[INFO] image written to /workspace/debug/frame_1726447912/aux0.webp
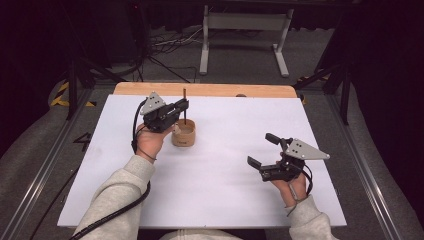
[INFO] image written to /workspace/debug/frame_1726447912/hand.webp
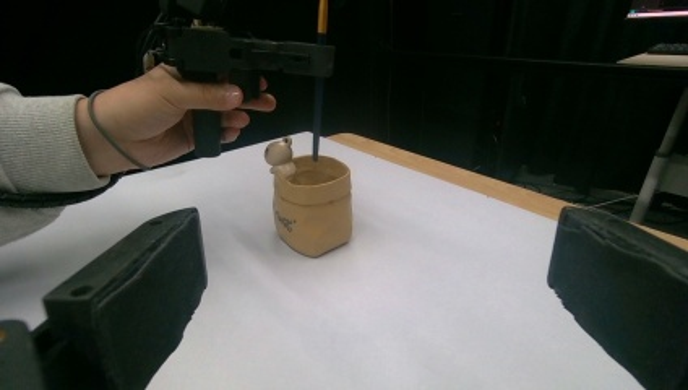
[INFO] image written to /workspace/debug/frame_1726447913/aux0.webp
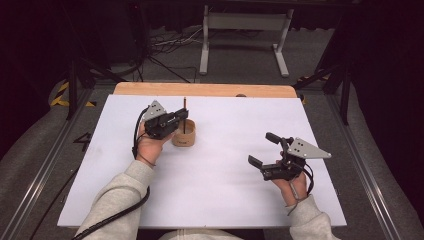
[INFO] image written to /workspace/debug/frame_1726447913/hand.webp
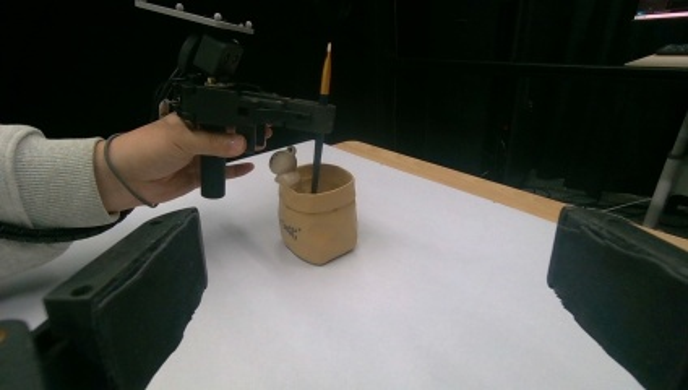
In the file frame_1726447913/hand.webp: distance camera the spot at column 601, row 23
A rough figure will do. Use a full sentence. Seen from the camera, the spot at column 601, row 23 lies at a depth of 160 cm.
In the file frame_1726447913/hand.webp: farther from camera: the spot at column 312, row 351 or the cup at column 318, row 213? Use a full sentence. Seen from the camera, of the spot at column 312, row 351 and the cup at column 318, row 213 the further one is the cup at column 318, row 213.
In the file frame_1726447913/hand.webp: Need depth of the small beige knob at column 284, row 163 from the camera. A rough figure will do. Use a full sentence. Measured from the camera, the small beige knob at column 284, row 163 is 33 cm away.
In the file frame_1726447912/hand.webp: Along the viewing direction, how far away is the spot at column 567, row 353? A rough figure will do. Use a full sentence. The spot at column 567, row 353 lies at roughly 24 cm from the camera.
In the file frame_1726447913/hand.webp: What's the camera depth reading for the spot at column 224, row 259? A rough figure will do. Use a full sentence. The spot at column 224, row 259 sits 36 cm from the camera.
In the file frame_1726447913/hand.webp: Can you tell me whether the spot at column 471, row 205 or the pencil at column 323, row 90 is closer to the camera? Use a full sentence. When the spot at column 471, row 205 and the pencil at column 323, row 90 are compared by distance to the camera, the closer is the pencil at column 323, row 90.
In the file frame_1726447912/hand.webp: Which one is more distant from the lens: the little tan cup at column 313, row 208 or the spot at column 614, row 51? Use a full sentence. Looking at the little tan cup at column 313, row 208 and the spot at column 614, row 51, the one further back is the spot at column 614, row 51.
